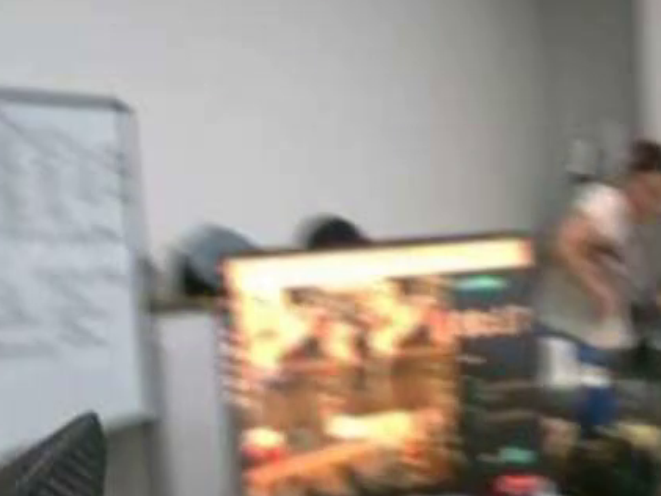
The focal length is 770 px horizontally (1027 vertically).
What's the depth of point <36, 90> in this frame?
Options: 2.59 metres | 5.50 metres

2.59 metres

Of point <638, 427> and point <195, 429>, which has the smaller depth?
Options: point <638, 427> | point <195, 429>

point <638, 427>

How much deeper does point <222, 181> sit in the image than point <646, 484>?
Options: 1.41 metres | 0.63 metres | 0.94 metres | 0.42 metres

1.41 metres

